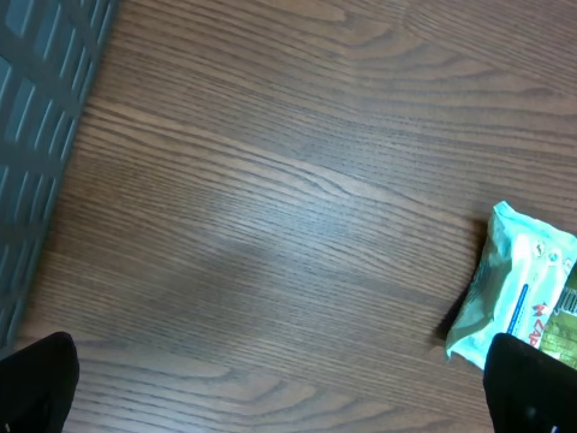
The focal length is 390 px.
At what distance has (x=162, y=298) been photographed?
0.916 ft

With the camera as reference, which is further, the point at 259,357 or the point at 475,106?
the point at 475,106

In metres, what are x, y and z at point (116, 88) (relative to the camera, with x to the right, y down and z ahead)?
(-0.124, -0.092, 0.275)

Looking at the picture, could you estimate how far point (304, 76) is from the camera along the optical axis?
0.30 m

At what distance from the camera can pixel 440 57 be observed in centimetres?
31.8

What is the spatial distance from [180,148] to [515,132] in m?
0.27

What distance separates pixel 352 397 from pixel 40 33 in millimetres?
301

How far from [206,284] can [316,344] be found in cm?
9.6

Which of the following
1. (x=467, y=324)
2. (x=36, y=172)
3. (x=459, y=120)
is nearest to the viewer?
(x=36, y=172)

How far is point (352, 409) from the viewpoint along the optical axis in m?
0.30

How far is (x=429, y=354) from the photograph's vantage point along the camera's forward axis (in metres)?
0.31

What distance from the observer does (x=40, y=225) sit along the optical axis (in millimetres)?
219

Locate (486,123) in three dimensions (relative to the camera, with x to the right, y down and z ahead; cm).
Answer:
(16.2, -7.6, 32.4)

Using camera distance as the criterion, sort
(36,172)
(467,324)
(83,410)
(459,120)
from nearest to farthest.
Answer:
(36,172), (83,410), (467,324), (459,120)

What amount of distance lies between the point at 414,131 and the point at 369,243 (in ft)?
0.31

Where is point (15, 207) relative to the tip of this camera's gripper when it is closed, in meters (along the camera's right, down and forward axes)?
(-0.125, -0.038, 0.084)

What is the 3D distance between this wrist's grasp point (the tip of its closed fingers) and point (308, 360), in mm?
216

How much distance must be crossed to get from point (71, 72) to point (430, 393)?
334 mm

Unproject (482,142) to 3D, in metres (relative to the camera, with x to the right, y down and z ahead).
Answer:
(0.158, -0.060, 0.323)

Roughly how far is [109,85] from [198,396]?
234 millimetres

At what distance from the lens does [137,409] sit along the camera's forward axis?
276mm

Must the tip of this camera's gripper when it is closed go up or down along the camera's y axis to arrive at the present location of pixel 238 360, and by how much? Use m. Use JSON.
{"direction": "down", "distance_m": 0.073}

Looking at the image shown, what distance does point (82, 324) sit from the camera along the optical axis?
0.886 feet

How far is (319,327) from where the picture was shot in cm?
29.8

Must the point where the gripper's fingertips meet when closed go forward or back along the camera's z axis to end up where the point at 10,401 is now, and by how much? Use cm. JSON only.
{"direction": "back", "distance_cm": 2.6}

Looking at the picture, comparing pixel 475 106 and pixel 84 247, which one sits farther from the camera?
pixel 475 106

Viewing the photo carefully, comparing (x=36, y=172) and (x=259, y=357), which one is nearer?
(x=36, y=172)
